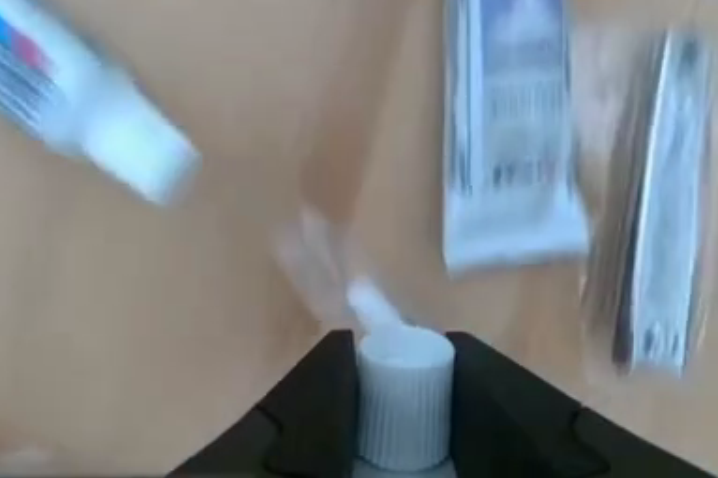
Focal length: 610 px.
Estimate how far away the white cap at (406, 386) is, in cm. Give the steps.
Physical size ~ 2.3 cm
Edge pixels: (406, 325), (406, 471)
Size in pixels = 471 - 325 = 146 px
Distance = focal length * physical size / size in pixels = 610 * 2.3 / 146 = 9.6 cm
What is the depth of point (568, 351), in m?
0.156
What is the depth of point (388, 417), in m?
0.092
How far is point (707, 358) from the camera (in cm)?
16.1
